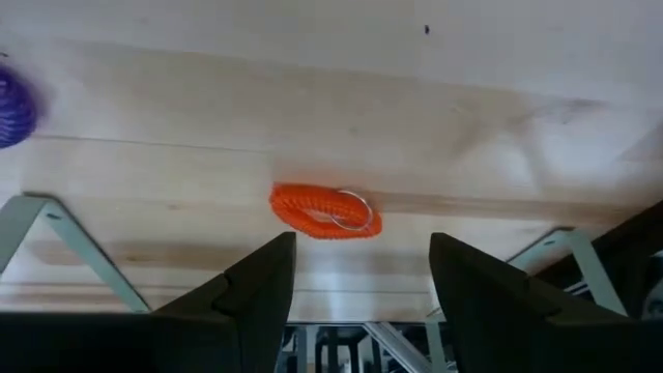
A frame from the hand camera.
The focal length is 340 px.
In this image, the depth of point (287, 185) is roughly 162 mm.
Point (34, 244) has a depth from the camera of 202 mm.
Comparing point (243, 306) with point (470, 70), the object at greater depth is point (470, 70).
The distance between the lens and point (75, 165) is 144 mm.
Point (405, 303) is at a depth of 326 mm.
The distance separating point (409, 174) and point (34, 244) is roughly 225 mm.
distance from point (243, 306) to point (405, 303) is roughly 291 mm
